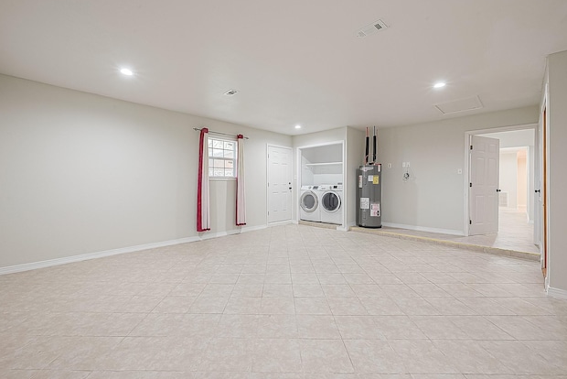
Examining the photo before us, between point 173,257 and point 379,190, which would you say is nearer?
point 173,257

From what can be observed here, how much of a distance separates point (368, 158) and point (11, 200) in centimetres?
627

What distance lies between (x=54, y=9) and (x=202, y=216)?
3.39 m

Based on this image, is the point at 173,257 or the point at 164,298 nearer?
the point at 164,298

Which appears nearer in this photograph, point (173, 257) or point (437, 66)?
point (437, 66)

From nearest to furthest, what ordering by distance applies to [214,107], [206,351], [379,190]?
[206,351]
[214,107]
[379,190]

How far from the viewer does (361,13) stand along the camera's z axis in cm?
186

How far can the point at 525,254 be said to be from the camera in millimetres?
3534

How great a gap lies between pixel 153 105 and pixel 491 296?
524cm

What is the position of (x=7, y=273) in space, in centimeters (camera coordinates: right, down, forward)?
(-333, 101, 297)

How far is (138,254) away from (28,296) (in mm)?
1457

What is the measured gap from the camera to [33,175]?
3143mm

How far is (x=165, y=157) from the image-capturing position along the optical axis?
436 centimetres

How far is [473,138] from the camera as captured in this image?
476 centimetres

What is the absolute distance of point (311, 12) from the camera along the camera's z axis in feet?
6.08

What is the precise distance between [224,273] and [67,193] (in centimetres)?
249

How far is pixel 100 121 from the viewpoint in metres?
3.65

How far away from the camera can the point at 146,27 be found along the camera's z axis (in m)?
2.06

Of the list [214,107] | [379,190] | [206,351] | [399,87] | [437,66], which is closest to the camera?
[206,351]

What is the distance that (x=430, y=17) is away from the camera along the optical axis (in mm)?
1907

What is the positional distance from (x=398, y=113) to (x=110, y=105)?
4.92 m

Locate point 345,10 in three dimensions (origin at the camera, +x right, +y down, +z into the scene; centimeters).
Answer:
(47, -136, 183)

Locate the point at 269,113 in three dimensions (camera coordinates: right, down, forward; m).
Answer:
(-0.26, -1.42, 4.51)
